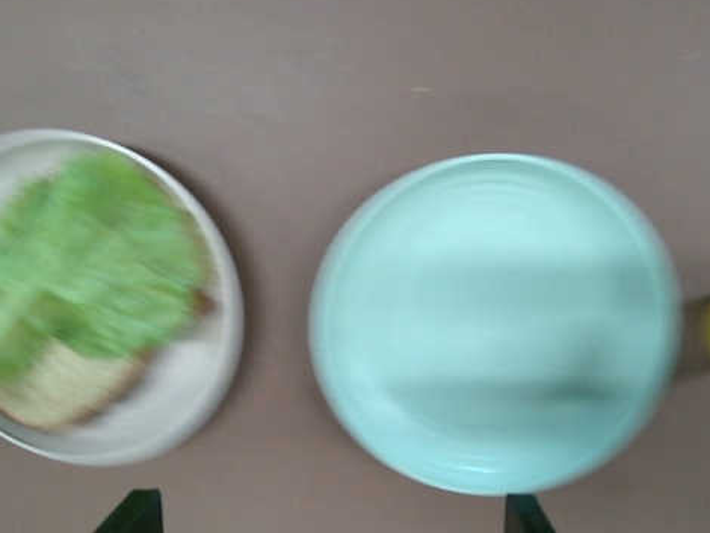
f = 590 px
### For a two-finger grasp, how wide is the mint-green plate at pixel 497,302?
20.4 cm

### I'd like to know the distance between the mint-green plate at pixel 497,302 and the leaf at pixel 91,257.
22.9 cm

